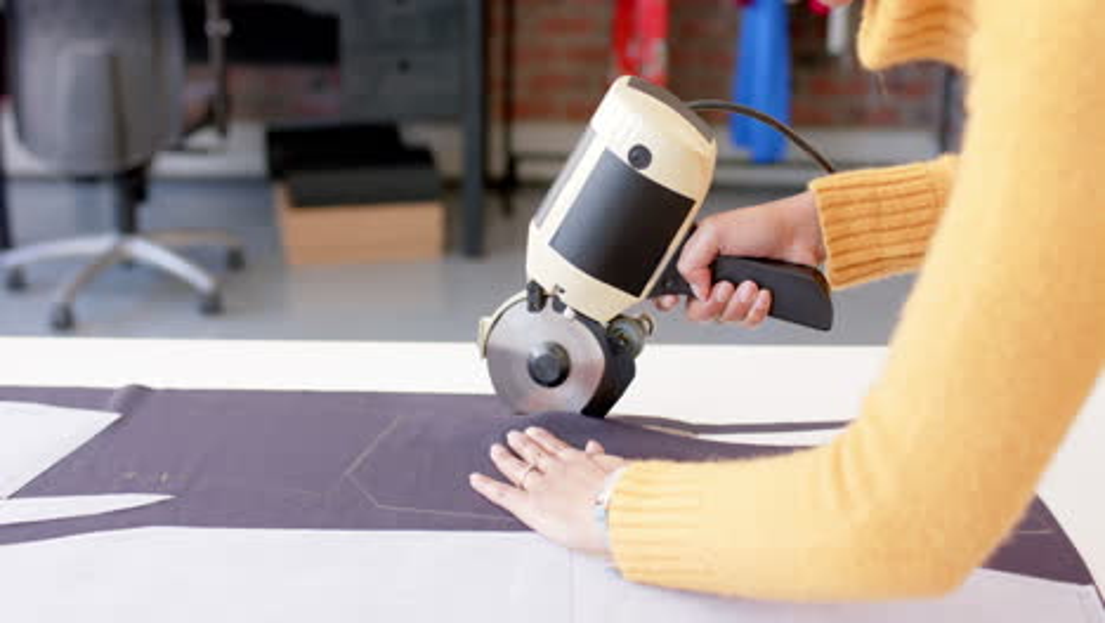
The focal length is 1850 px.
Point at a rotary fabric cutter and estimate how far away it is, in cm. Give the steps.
Pixel: (622, 256)
Edge pixels: (513, 407), (730, 105)
Apparent size = sqrt((730 - 513)**2 + (407 - 105)**2) = 372 px
Actual size ~ 25.6 cm
Distance = focal length * actual size / apparent size = 1850 * 25.6 / 372 = 127.3 cm
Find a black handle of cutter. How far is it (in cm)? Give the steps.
Pixel: (773, 277)
Edge pixels: (667, 267), (832, 300)
Apparent size = sqrt((832 - 667)**2 + (300 - 267)**2) = 168 px
Actual size ~ 12.5 cm
Distance = focal length * actual size / apparent size = 1850 * 12.5 / 168 = 137.6 cm
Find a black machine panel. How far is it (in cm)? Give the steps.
Pixel: (615, 218)
Edge pixels: (591, 274), (650, 180)
Apparent size = sqrt((650 - 591)**2 + (274 - 180)**2) = 111 px
Actual size ~ 7.6 cm
Distance = focal length * actual size / apparent size = 1850 * 7.6 / 111 = 126.7 cm
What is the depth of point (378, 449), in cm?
133.0
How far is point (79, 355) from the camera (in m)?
1.521
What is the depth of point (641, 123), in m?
1.228
